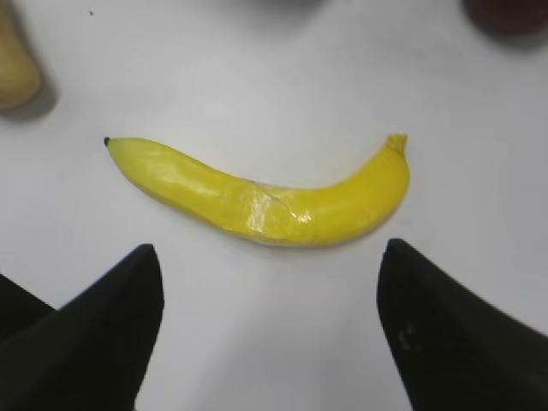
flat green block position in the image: Flat green block not found.
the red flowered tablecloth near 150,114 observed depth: No red flowered tablecloth visible.
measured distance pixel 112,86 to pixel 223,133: 0.076 m.
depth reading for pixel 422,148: 0.268 m.
